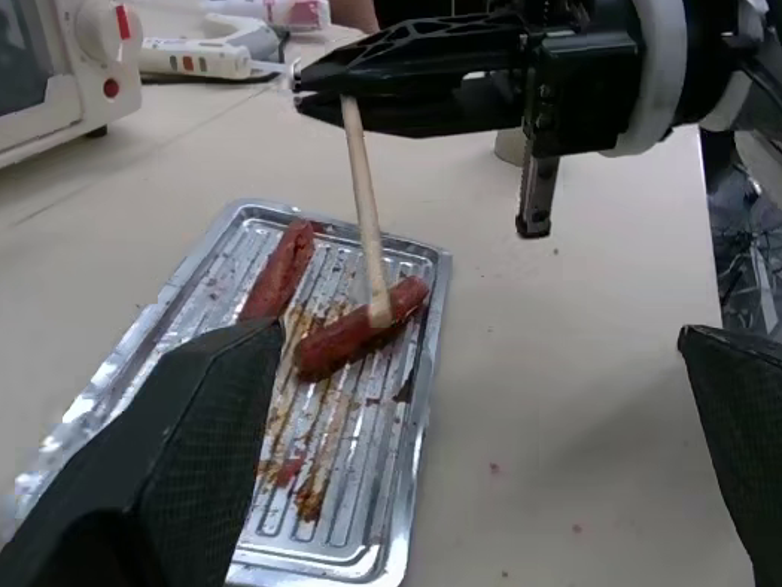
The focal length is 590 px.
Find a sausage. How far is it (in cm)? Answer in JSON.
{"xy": [349, 337], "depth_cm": 27.7}
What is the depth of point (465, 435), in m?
0.267
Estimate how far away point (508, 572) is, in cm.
22.2
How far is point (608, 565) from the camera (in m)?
0.231
